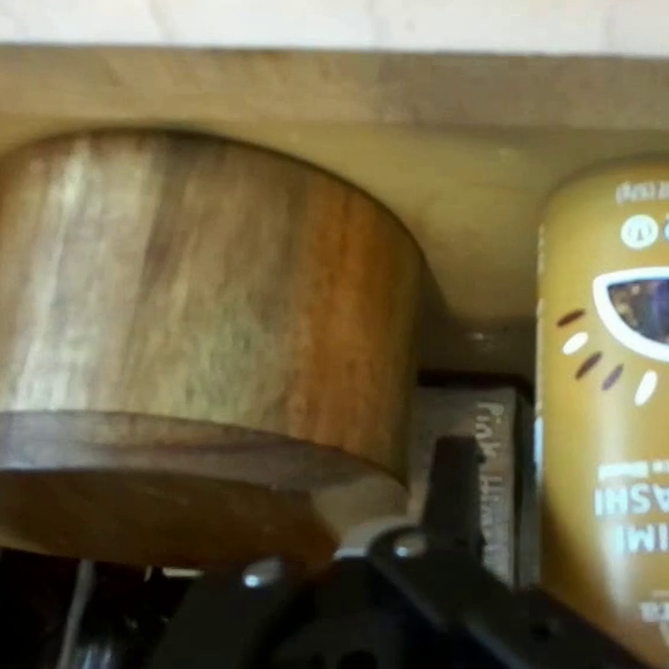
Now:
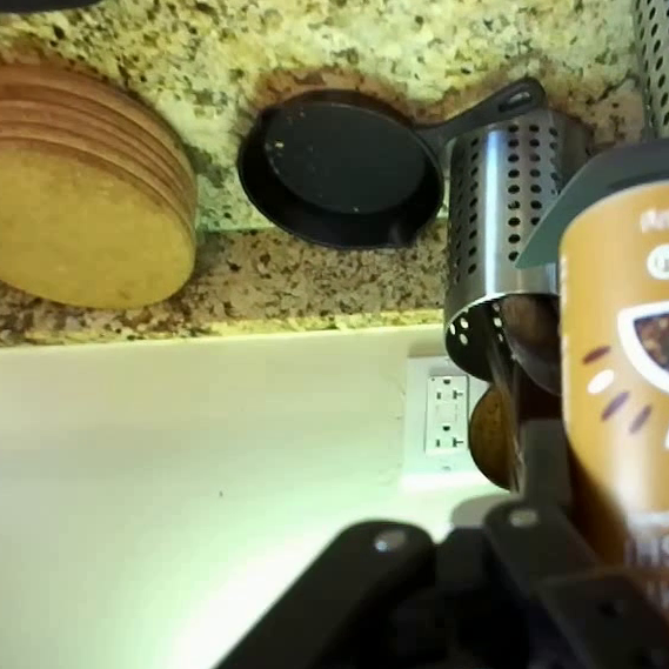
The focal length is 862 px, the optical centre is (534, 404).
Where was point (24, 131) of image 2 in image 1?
out of view
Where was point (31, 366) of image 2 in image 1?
out of view
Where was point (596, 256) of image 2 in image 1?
moved
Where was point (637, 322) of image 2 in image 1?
moved
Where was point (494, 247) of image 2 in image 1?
out of view
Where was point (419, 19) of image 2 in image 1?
out of view
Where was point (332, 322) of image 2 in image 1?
out of view
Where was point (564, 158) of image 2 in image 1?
out of view
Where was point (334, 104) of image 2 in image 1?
out of view
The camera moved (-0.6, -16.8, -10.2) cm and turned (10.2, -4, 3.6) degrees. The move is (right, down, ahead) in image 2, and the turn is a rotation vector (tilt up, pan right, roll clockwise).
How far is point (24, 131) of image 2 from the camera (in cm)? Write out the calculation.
Same point in image 1: out of view, so can't triangulate
Estimated depth: about 58.9 cm
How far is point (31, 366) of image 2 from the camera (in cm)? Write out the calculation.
Same point in image 1: out of view, so can't triangulate
Estimated depth: about 74.8 cm
